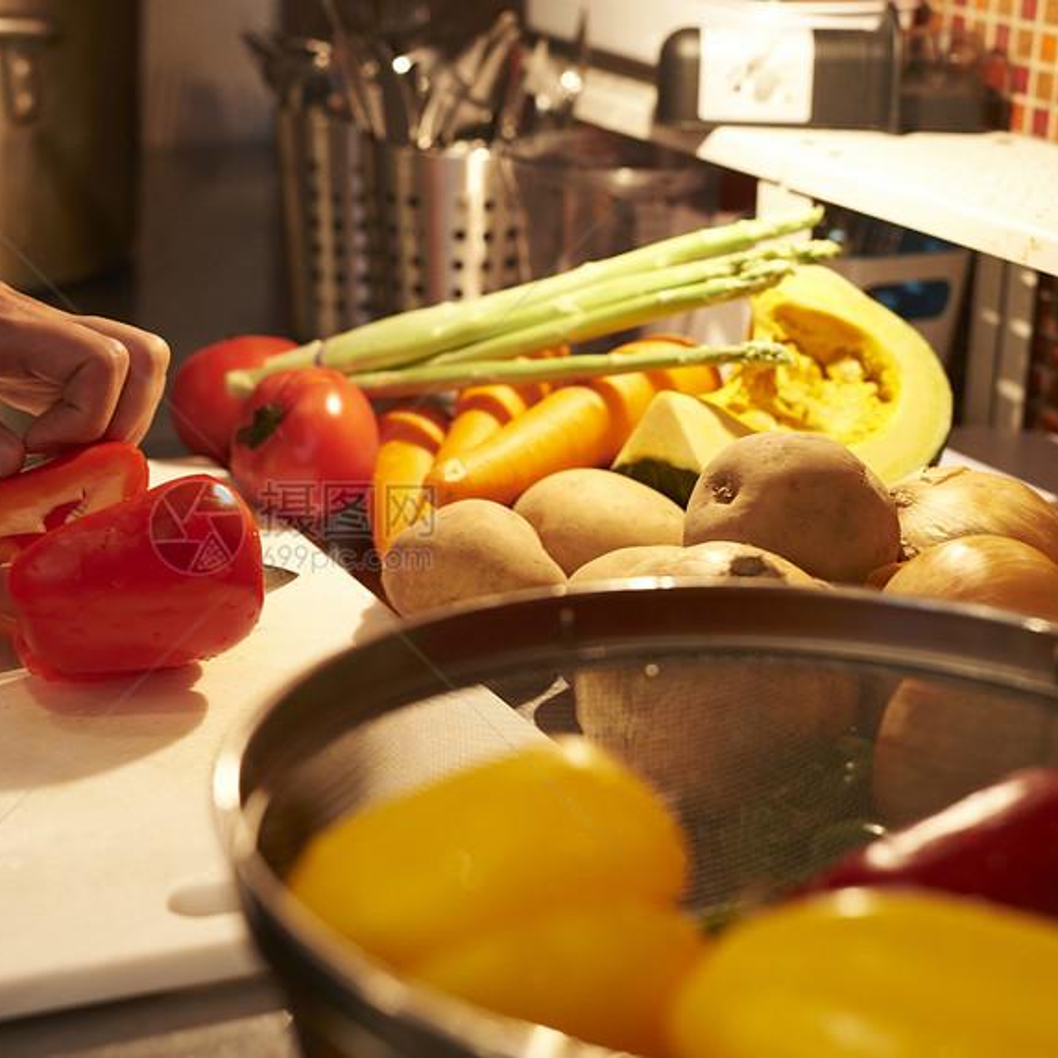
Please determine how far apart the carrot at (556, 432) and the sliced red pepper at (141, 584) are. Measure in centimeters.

28 cm

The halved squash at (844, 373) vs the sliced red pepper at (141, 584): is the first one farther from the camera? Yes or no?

yes

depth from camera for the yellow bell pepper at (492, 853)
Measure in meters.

0.58 m

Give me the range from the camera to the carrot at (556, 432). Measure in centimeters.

110 cm

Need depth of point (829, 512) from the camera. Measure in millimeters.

912 mm

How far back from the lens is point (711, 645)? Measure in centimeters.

67 cm

